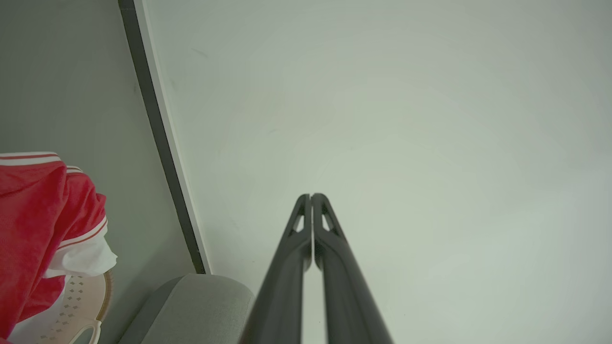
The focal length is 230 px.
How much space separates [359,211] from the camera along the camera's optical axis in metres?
0.834

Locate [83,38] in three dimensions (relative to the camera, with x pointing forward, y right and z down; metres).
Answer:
(0.475, -0.486, -0.313)

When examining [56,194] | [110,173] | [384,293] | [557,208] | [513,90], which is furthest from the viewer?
[384,293]

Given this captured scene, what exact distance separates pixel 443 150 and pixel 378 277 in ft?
1.904

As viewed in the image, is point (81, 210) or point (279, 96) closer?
point (81, 210)

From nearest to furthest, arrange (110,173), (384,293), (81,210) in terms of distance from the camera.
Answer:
(81,210) → (110,173) → (384,293)

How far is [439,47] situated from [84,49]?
32.92 inches

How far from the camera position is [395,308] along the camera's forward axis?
107.2 cm

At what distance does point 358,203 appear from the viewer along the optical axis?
2.685ft

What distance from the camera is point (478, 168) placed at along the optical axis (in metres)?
0.738

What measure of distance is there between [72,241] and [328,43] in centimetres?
65.8

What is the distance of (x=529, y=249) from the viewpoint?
87.0 cm

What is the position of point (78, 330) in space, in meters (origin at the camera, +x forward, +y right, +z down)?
(0.353, -0.372, 0.241)

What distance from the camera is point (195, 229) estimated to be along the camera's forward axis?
0.892 meters

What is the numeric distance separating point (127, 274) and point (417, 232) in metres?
0.944

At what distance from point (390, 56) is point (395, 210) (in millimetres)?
493

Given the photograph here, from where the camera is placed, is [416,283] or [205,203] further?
[416,283]

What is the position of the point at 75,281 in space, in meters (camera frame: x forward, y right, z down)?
(0.391, -0.410, 0.176)

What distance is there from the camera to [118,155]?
0.591 m

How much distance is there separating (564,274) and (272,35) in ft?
4.720

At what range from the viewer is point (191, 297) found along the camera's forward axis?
2.108ft

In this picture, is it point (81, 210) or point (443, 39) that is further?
point (443, 39)

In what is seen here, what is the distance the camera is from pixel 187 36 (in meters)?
0.597
